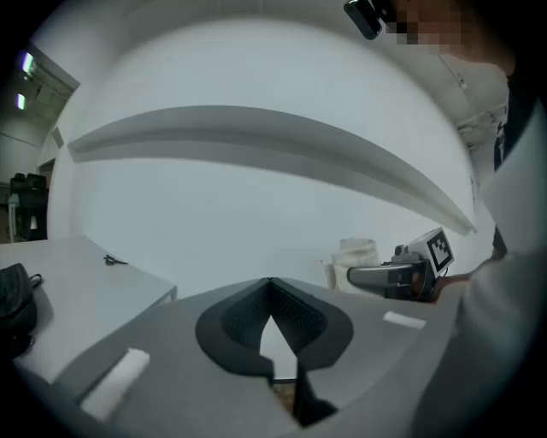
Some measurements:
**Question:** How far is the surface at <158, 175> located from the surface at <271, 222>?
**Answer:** 61.5 cm

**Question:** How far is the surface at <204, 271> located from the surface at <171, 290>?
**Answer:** 18.8 cm

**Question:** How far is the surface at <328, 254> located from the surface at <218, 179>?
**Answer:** 57.8 cm

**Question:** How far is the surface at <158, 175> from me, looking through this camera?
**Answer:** 51.8 cm

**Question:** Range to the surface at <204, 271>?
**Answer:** 51.4 cm

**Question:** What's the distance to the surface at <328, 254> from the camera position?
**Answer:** 53.2 cm

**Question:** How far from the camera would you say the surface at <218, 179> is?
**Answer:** 51.0 cm

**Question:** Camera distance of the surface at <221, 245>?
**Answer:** 51.0 cm

